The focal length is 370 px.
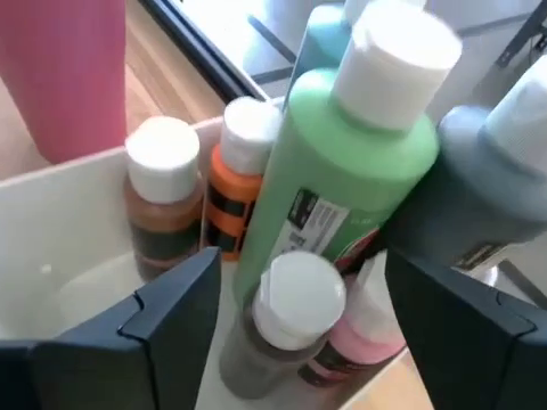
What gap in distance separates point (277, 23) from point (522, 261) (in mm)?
1737

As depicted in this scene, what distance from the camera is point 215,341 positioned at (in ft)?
0.646

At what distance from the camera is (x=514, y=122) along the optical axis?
103mm

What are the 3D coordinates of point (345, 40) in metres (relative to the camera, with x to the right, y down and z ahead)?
(0.026, -0.060, 0.133)

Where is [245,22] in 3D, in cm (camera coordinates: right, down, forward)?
(-15.6, -102.0, 205.7)

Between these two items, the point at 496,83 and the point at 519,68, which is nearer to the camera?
the point at 496,83

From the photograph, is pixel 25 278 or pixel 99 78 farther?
pixel 99 78

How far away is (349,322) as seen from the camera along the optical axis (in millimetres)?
131

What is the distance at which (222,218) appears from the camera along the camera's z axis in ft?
0.607

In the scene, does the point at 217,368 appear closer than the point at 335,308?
No

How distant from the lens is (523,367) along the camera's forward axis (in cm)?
5.8

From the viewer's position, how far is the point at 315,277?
0.387ft

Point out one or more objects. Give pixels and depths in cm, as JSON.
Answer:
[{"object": "dark brown white-capped bottle", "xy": [285, 325], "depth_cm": 11.2}]

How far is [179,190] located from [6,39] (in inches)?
4.49

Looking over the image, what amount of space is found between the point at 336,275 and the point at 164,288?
6.1 cm

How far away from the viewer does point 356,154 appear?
103 millimetres

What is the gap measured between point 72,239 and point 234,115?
0.099 meters

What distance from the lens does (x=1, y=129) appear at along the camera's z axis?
0.252 meters
